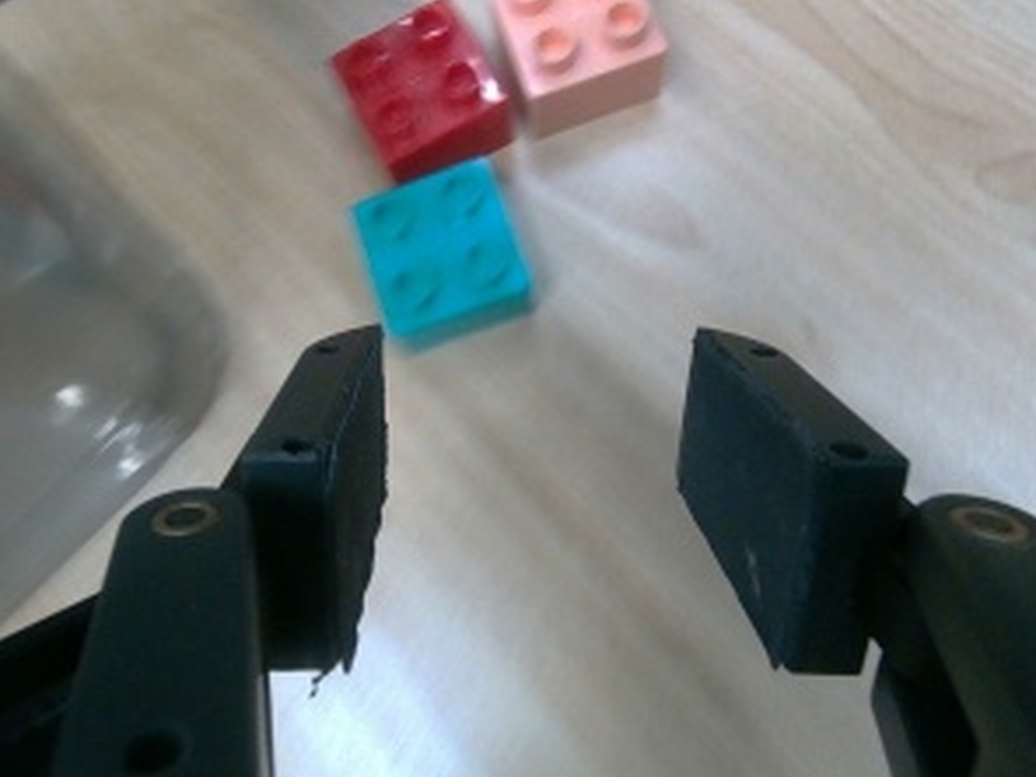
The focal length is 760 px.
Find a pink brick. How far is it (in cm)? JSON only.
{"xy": [572, 12], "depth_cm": 16.8}
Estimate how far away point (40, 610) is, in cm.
17.6
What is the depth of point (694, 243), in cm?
17.2
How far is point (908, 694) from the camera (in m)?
0.07
